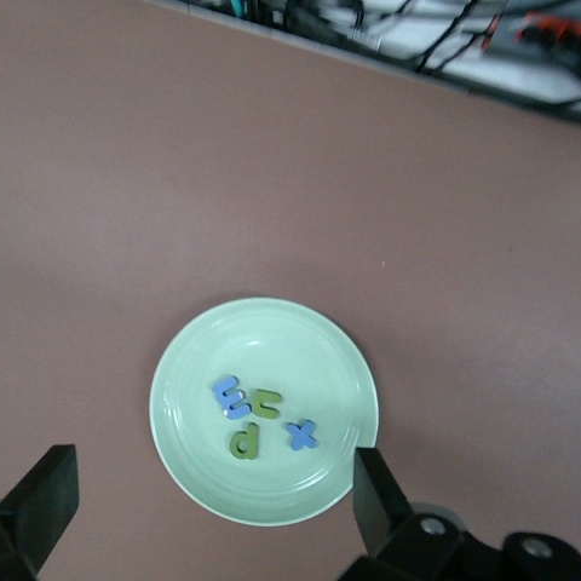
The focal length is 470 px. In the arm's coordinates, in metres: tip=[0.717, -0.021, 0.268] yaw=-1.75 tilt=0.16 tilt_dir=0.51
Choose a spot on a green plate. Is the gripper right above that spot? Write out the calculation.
Green plate: pixel (285, 350)
Spot straight below the gripper: (264, 373)
Error right in the image: about 0.019 m
Error up in the image: about 0.021 m
Image right, in the arm's axes = (cos(yaw), sin(yaw)) = (cos(-1.75), sin(-1.75)) = (-0.178, -0.984)
Image up, in the arm's axes = (-sin(yaw), cos(yaw)) = (0.984, -0.178)
Move = error right * image right + error up * image up = 0.019 * (-0.178, -0.984) + 0.021 * (0.984, -0.178) = (0.017, -0.022) m
Goal = tip + move = (0.717, -0.021) + (0.017, -0.022) = (0.734, -0.043) m
Distance to move = sqrt(0.017^2 + (-0.022)^2) = 0.028 m
Lined up (within 0.02 m)? 0.028 >= 0.02, so no
